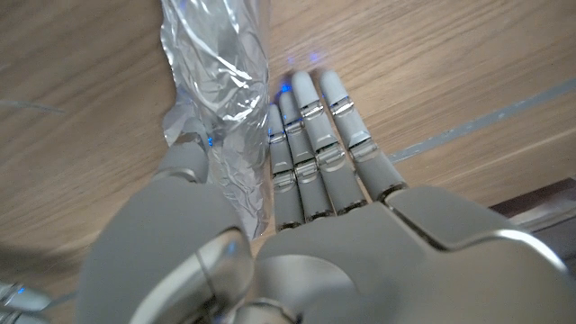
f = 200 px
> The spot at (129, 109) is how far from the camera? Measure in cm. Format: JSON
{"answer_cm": 13}
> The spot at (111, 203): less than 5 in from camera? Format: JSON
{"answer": false}
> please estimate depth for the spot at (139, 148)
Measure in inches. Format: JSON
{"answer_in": 6}
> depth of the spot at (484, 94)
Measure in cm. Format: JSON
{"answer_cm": 19}
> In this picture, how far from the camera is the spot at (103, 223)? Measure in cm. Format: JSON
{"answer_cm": 20}
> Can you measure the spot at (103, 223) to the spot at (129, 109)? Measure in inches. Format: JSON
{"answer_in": 5}
